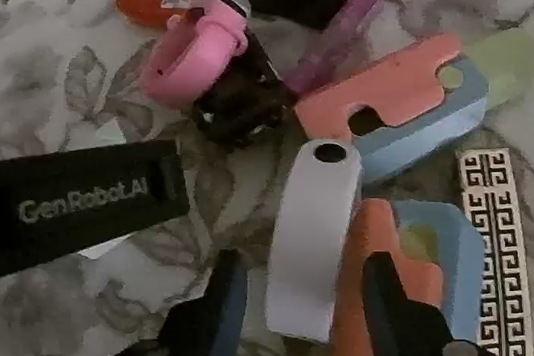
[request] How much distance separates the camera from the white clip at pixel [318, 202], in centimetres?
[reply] 12.4 cm
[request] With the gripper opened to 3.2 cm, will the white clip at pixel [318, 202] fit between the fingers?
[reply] yes
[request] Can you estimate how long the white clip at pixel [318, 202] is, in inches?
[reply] 2.3 in
